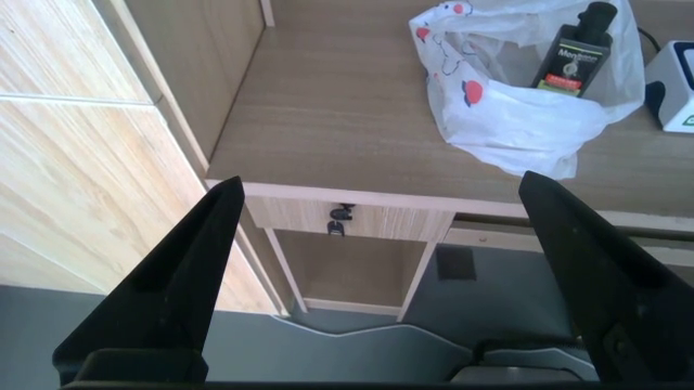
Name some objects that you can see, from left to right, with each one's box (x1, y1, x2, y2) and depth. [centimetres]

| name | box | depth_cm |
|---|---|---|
| wooden cabinet | [0, 0, 291, 314] | 35.3 |
| wooden cabinet | [246, 196, 453, 242] | 50.0 |
| white plastic bag | [409, 0, 644, 179] | 52.2 |
| black bottle | [532, 2, 617, 98] | 42.3 |
| white box | [645, 41, 694, 133] | 45.5 |

